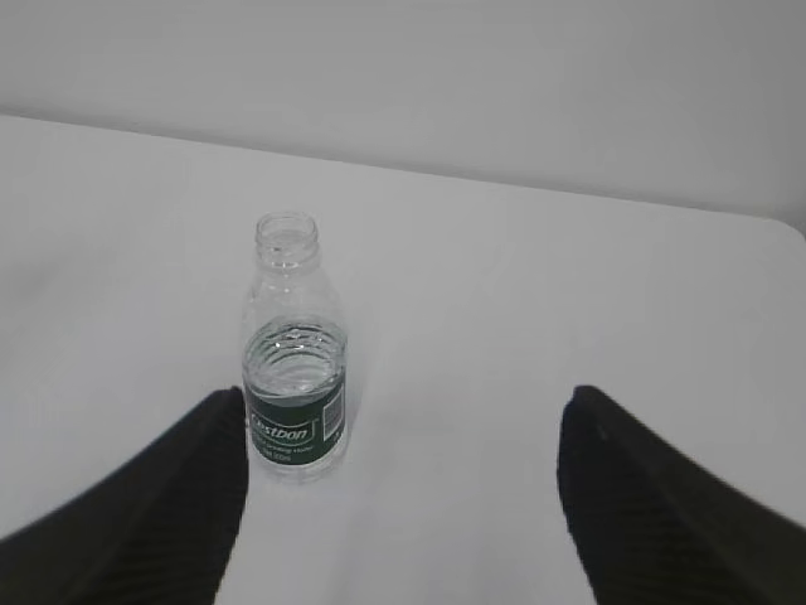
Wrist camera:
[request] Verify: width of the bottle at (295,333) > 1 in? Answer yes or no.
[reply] yes
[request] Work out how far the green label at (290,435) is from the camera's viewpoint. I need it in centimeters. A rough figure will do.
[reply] 35 cm
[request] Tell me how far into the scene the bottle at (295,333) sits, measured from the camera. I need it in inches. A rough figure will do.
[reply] 13 in
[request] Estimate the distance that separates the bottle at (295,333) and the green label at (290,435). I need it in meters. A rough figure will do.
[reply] 0.07 m
